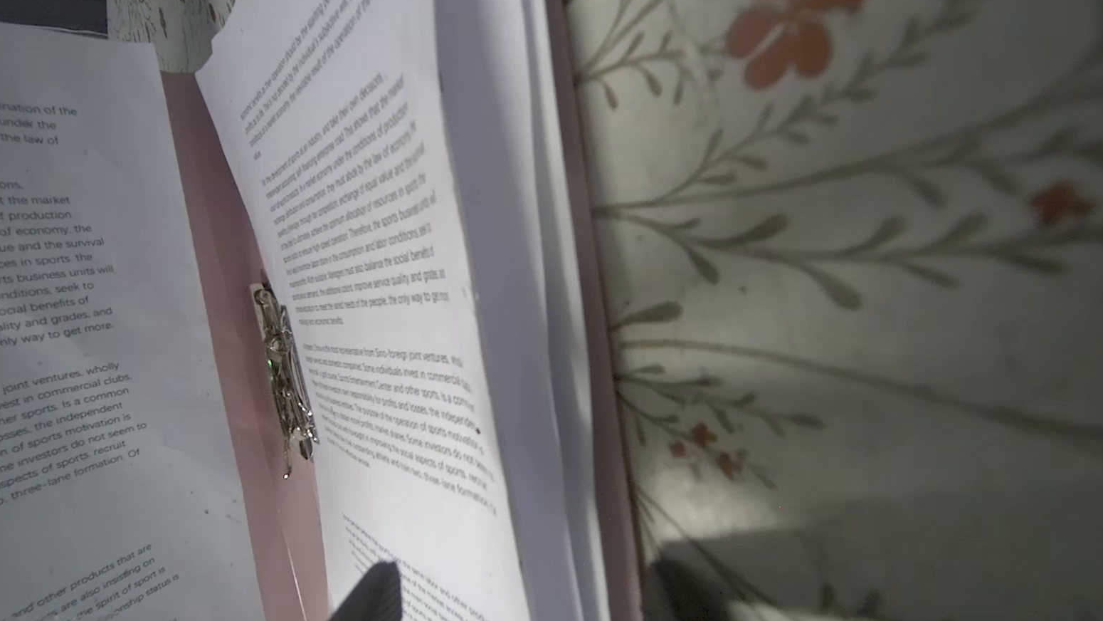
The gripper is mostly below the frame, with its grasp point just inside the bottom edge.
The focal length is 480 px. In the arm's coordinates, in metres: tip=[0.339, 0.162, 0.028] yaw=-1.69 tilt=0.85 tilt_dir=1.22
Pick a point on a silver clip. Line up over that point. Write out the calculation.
Silver clip: at (287, 381)
Where the gripper would land: (564, 554)
Gap right in the picture ≈ -0.186 m
Gap up in the picture ≈ -0.023 m (measured in the arm's xy plane; from this camera angle, the point appears above the landing spot)
Picture right, in the arm's axes = (cos(yaw), sin(yaw)) = (cos(-1.69), sin(-1.69)) = (-0.119, -0.993)
Picture up, in the arm's axes = (-sin(yaw), cos(yaw)) = (0.993, -0.119)
Move = gap right × picture right + gap up × picture up = -0.186 × (-0.119, -0.993) + (-0.023) × (0.993, -0.119) = (-0.001, 0.187) m
Goal = tip + move = (0.339, 0.162) + (-0.001, 0.187) = (0.338, 0.349) m
Length of the move = √((-0.001)² + 0.187²) = 0.187 m
Lined up to begin with (within 0.02 m)? 0.187 ≥ 0.02, so no
